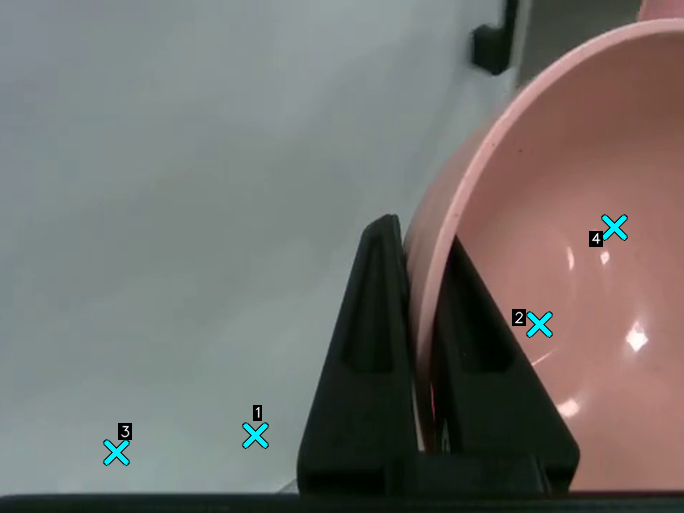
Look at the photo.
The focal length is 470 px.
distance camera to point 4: 150 millimetres
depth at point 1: 343 millimetres
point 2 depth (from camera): 155 millimetres
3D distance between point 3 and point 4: 260 millimetres
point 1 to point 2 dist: 253 millimetres
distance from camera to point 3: 251 millimetres
